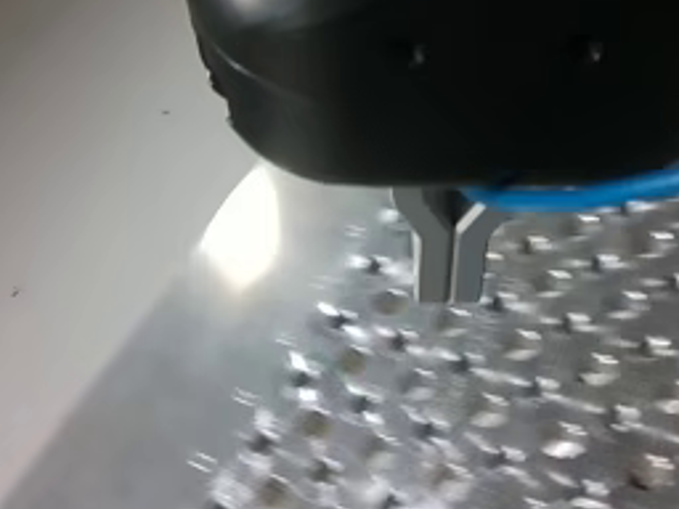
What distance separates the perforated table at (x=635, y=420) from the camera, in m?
Depth: 0.185 metres.
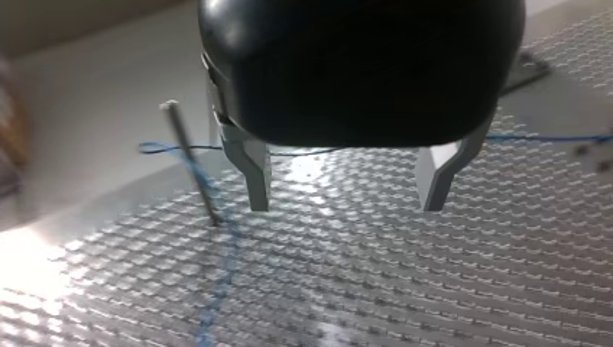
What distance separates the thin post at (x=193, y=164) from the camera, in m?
Depth: 0.412 metres.
